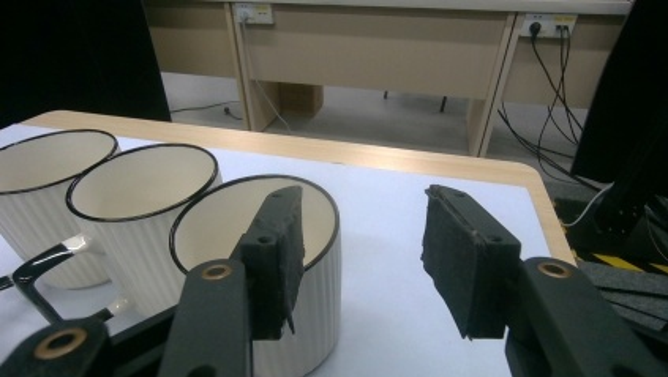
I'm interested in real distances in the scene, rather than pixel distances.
d(pixel (605, 78), pixel (40, 248)) ... 145 cm
further back: pixel (237, 108) or pixel (652, 62) ... pixel (237, 108)
pixel (605, 78)/pixel (243, 163) closer to camera ... pixel (243, 163)
pixel (512, 335) camera range ... 7 cm
pixel (376, 139) distance from viewpoint ... 192 cm
pixel (376, 139) distance from pixel (512, 335) ... 188 cm
pixel (40, 248) camera depth ... 23 cm
Euclidean distance pixel (652, 62) to pixel (243, 163) ... 128 cm
